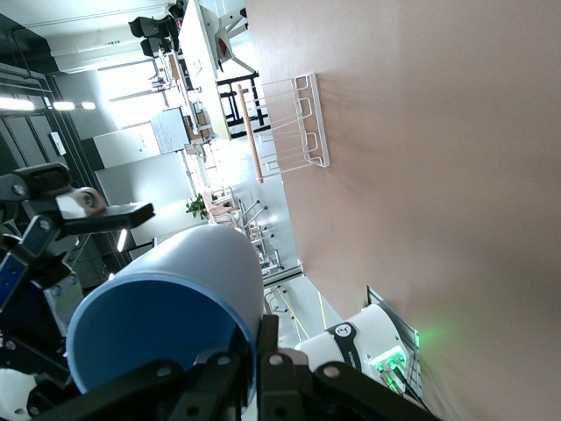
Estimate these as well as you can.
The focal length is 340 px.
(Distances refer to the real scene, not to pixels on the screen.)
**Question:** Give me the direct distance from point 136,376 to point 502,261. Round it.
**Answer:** 20 inches

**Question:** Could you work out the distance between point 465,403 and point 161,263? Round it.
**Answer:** Looks like 29 inches.

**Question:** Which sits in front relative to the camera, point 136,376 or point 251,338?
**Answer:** Point 136,376 is in front.

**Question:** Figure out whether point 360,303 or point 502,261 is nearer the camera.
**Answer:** That's point 502,261.

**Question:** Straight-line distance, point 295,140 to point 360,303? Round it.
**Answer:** roughly 20 inches

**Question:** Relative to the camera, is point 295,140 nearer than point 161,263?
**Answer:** No.

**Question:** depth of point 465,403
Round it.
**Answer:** It's roughly 25 inches from the lens.

